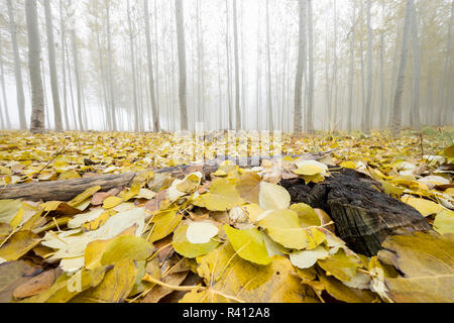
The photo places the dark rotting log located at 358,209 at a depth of 14.1 inches.
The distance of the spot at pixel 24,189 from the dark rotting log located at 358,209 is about 23.2 inches.
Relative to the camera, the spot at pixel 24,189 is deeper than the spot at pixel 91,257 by 2.5 inches.
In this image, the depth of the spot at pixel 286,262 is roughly 13.6 inches.
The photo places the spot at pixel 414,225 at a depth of 13.8 inches.
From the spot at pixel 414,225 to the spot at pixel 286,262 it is 8.3 inches.
